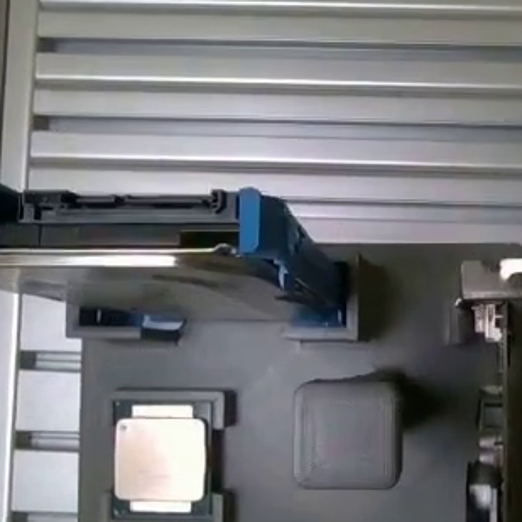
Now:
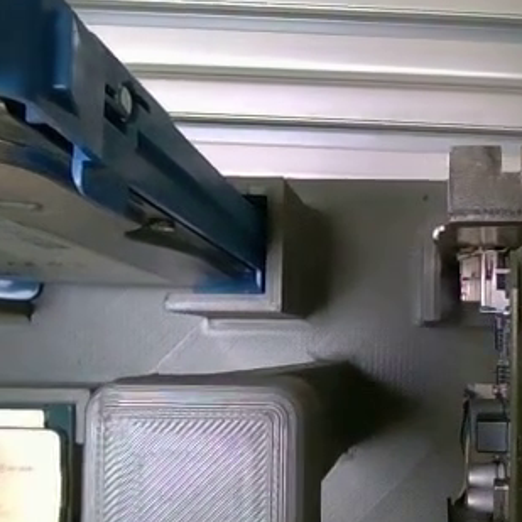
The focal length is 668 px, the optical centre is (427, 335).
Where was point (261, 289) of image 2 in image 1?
[342, 323]
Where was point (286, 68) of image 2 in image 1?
[351, 164]
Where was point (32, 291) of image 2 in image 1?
[179, 323]
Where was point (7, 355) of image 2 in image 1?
[162, 369]
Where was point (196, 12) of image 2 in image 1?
[288, 126]
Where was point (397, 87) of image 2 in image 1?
[430, 176]
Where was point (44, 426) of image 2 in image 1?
[193, 417]
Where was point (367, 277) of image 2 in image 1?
[410, 312]
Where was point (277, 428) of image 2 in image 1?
[383, 403]
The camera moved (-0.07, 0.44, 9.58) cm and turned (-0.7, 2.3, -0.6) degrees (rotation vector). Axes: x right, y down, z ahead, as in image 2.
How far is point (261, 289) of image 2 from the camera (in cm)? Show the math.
Same point in image 1: (342, 323)
Lens distortion: small
Corrected for the turn = (342, 323) rotated by (0.7, -2.3, 0.6) degrees = (315, 314)
Parallax in x = 315 - 261 = 54 px
Pixels from centre = 315 - 427 = -112 px
Depth = (focal length * move right - pixels from centre * move ahead) / parallax = (668 * (-0.07) - (-112) * 9.58) / 54 = (-46.76 - (-1072.96)) / 54 = 1026.2 / 54 = 19.0 cm
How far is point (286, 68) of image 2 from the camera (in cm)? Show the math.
Same point in image 1: (351, 164)
Lens distortion: small
Corrected for the turn = (351, 164) rotated by (0.7, -2.3, 0.6) degrees = (325, 153)
Parallax in y = 153 - 68 = 85 px
Pixels from centre = 153 - 335 = -182 px
Depth = (focal length * move down - pixels from centre * move ahead) / parallax = (668 * 0.44 - (-182) * 9.58) / 85 = (293.92 - (-1743.56)) / 85 = 2037.48 / 85 = 24.0 cm
